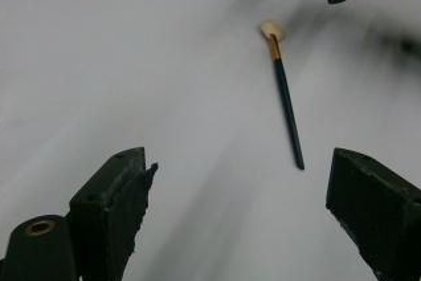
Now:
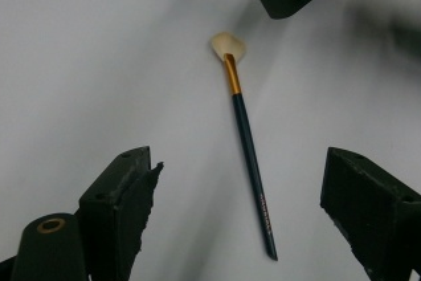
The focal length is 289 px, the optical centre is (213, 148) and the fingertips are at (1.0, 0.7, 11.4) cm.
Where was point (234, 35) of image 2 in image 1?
[278, 23]
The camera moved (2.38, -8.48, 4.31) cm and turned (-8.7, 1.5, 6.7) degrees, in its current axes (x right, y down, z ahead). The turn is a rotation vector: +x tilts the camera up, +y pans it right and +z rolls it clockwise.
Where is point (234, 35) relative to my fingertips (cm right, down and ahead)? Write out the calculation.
Same point in image 1: (278, 23)
Lens distortion: small
With the camera's turn undone = (278, 23) rotated by (8.7, -1.5, -6.7) degrees = (256, -39)
Disparity in y = -39 - 35 = -74 px
Pixels from centre = -39 - 148 = -187 px
Depth = (focal length * move down - pixels from centre * move ahead) / disparity = (289 * (-8.48) - (-187) * 4.31) / (-74) = (-2450.72 - (-805.97)) / (-74) = -1644.75 / (-74) = 22.2 cm
Right of the camera = (x - centre x) * depth / focal length = (234 - 213) * 22.2 / 289 = 1.6 cm
Down from the camera = (y - centre y) * depth / focal length = (35 - 148) * 22.2 / 289 = -8.7 cm
Offset = (right, down, depth) - fingertips = (1.6, -8.7, 22.2) - (1.0, 0.7, 11.4) = (0.6, -9.4, 10.8) cm
Would the fingertips close on that exact spot? no
